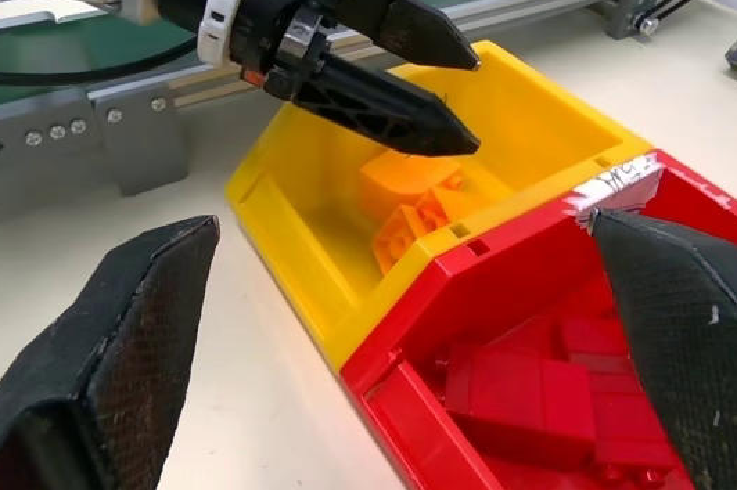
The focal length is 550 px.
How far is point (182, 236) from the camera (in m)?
0.086
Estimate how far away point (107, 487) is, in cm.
6.1
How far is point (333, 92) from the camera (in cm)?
20.9
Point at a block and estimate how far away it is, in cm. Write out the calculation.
Location: (521, 406)
Opposite edges: (447, 392), (593, 423)
Apparent span = sqrt((593 - 447)^2 + (423 - 392)^2) = 149 px
True span: about 5.6 cm
Depth = focal length * true span / apparent span = 550 * 5.6 / 149 = 20.7 cm
